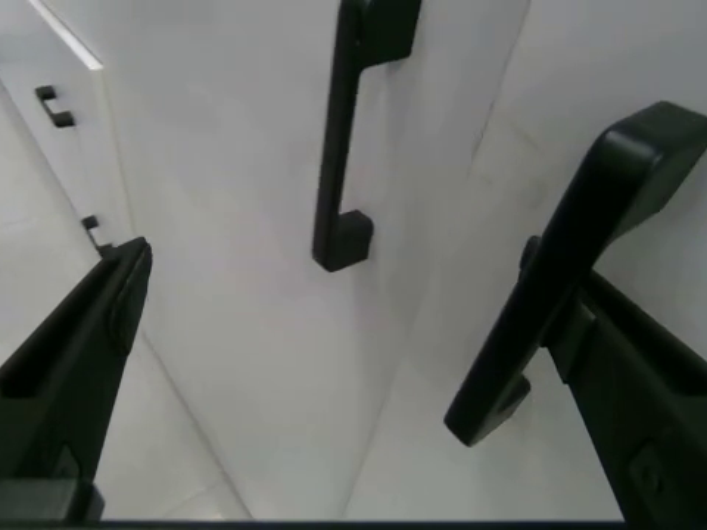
Depth check: is the point at (68, 122) in front of the point at (685, 304) from the camera's point of view? Reply YES or NO.

NO

How much further from the camera does the point at (209, 287) appear to be than the point at (283, 364)?

0.071 meters

I need to know which of the point at (336, 89) and the point at (239, 318) is farther from the camera.

the point at (239, 318)

I need the actual distance from the point at (209, 287) to the point at (336, 89), not the on-screen one.

0.255 meters

Distance of the point at (385, 474) from the lens?

0.233 meters

Say how far the point at (239, 318) is from the point at (385, 474).

0.152 meters

How far apart are the point at (283, 364) and the point at (68, 122) in real space, point to point?

0.466 meters

